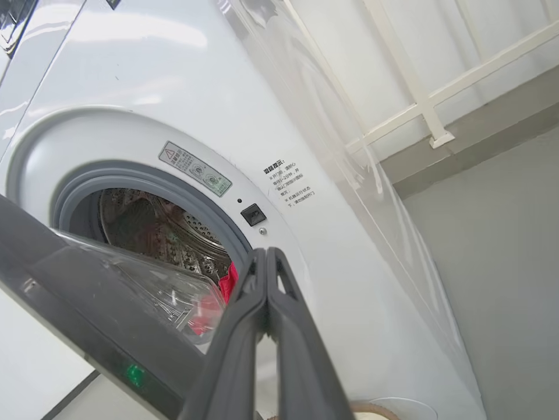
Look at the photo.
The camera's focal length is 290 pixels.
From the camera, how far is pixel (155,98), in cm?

26.0 cm

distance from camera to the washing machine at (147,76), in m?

0.252 m

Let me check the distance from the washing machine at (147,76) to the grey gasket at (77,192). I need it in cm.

20.1 cm

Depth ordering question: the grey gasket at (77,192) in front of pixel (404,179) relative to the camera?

Yep

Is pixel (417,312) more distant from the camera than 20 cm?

Yep

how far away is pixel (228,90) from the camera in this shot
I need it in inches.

9.6 in

